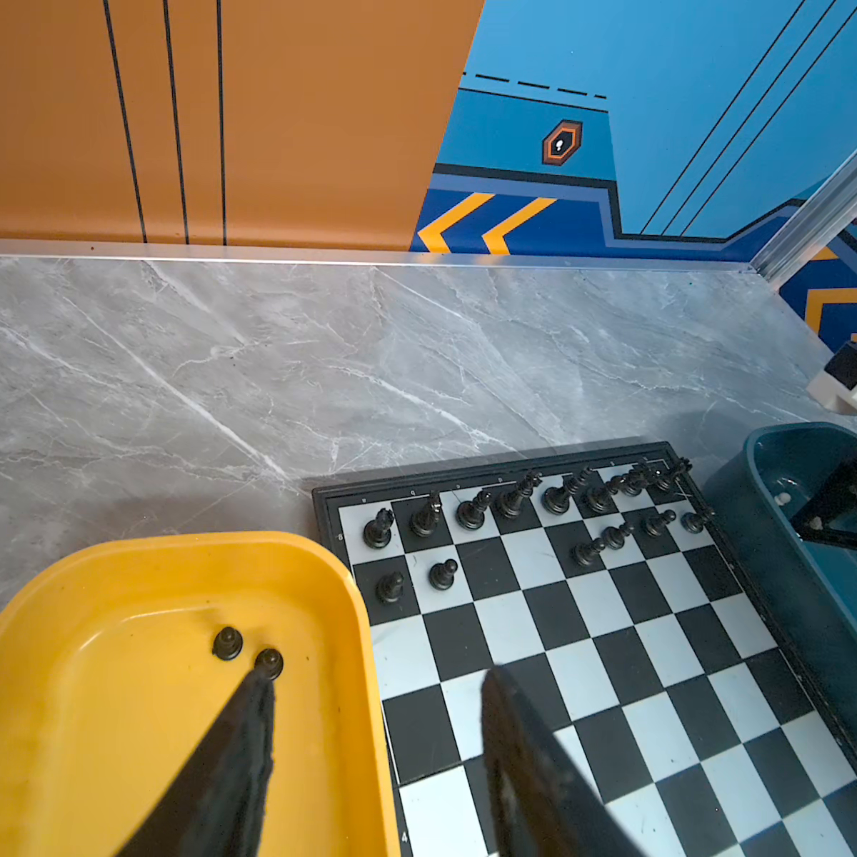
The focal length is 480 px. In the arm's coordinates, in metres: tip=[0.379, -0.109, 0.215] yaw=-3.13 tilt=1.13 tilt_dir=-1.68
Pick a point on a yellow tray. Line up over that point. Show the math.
Yellow tray: at (98, 685)
Spot straight below the gripper: (284, 772)
Offset right in the image ≈ -0.098 m
Offset up in the image ≈ 0.034 m
Image right, in the arm's axes = (cos(yaw), sin(yaw)) = (cos(-3.13), sin(-3.13)) = (-1.000, -0.012)
Image up, in the arm's axes = (-sin(yaw), cos(yaw)) = (0.012, -1.000)
Move = offset right × image right + offset up × image up = -0.098 × (-1.000, -0.012) + 0.034 × (0.012, -1.000) = (0.098, -0.033) m
Target = tip + move = (0.379, -0.109) + (0.098, -0.033) = (0.477, -0.142) m
Length of the move = √(0.098² + (-0.033)²) = 0.103 m
Lined up before moving (within 0.02 m)? 0.103 ≥ 0.02, so no
